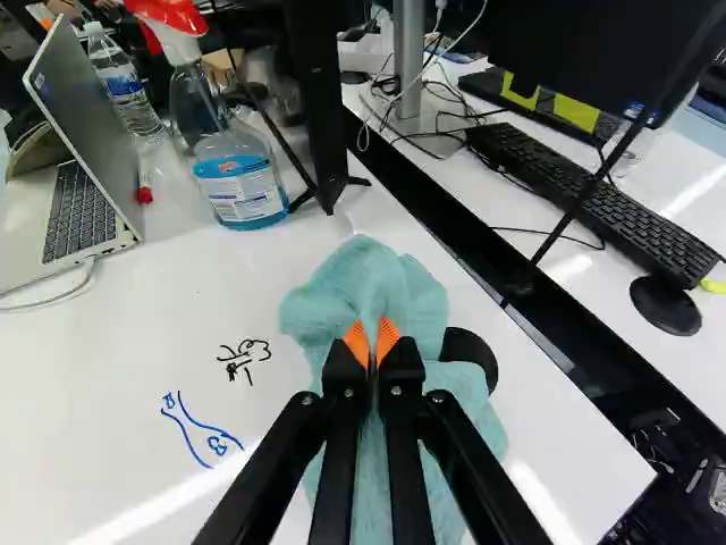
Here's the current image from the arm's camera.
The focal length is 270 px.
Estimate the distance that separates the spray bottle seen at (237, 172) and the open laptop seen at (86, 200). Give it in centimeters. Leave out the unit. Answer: 32.3
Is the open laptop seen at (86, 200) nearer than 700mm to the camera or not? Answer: yes
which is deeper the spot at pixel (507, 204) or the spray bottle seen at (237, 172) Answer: spot at pixel (507, 204)
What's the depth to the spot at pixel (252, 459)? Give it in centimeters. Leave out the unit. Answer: 9.9
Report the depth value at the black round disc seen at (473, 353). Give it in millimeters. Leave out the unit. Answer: 316
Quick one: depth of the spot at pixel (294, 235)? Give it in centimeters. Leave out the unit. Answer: 42.4
